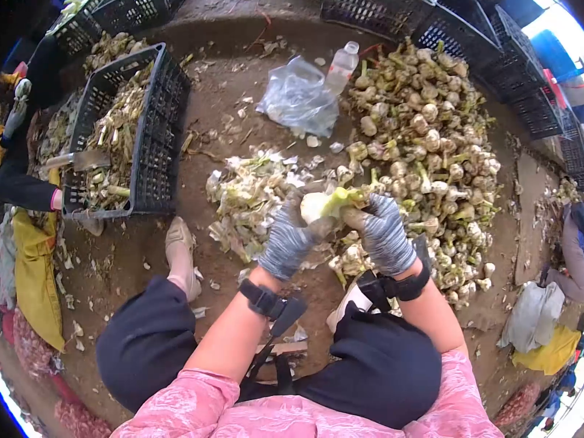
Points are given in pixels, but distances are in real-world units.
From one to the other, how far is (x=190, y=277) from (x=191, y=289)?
31 millimetres

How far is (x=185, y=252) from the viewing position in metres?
0.526

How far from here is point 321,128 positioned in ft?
1.960

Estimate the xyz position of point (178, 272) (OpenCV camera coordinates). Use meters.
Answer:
(-0.275, 0.125, 0.484)

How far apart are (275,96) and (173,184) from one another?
373mm

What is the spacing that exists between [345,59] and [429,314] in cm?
57.5

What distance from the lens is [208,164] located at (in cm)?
59.1

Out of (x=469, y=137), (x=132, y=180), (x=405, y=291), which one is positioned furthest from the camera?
(x=469, y=137)

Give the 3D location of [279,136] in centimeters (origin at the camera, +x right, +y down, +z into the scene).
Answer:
(-3.6, -23.2, 60.6)

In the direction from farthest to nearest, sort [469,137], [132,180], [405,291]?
[469,137] → [132,180] → [405,291]

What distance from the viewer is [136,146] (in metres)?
0.362

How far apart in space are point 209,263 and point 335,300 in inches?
14.91

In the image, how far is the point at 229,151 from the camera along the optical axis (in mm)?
594

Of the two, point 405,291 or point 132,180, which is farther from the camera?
point 132,180

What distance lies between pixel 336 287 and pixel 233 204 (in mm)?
362

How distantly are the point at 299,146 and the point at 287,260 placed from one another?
41.4cm

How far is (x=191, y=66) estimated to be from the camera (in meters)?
0.578

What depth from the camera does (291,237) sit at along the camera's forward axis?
0.289 meters

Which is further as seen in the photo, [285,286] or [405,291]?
[285,286]

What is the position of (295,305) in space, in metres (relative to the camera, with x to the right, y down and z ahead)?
(0.004, 0.124, 0.309)

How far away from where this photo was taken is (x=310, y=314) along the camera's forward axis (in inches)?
23.66

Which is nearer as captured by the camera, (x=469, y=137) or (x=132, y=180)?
(x=132, y=180)

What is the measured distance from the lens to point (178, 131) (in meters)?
0.564
